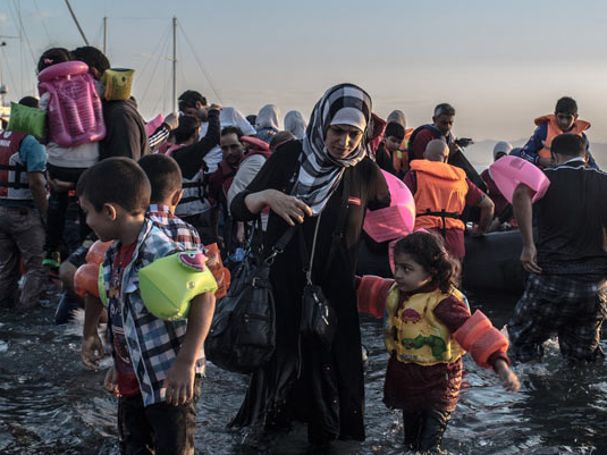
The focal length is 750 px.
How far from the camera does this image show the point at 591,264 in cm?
500

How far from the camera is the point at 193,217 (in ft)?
26.9

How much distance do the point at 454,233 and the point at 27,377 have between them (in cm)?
400

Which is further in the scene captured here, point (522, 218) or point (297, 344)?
point (522, 218)

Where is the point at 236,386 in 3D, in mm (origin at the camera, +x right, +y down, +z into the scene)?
(-483, 1147, 5438)

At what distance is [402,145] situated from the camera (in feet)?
33.1

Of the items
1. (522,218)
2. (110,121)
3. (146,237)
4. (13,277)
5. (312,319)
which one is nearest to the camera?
(146,237)

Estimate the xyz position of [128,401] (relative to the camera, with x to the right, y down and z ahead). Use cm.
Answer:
(-70, 70, 303)

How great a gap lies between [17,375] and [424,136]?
205 inches

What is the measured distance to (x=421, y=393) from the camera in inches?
146

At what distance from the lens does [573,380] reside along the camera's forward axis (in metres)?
5.45

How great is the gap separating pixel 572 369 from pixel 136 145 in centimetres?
401

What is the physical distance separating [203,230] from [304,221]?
4.63m

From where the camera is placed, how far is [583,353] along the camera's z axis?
5.22 metres

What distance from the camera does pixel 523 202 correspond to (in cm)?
498

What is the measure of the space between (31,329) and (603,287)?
506cm

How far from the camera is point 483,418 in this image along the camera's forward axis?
4868 mm

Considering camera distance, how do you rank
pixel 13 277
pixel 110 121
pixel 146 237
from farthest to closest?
pixel 13 277
pixel 110 121
pixel 146 237

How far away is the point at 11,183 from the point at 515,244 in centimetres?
562

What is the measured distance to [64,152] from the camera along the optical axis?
6527mm

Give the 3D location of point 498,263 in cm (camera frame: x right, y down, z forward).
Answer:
(229, 43, 879)

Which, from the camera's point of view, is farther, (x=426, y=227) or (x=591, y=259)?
(x=426, y=227)
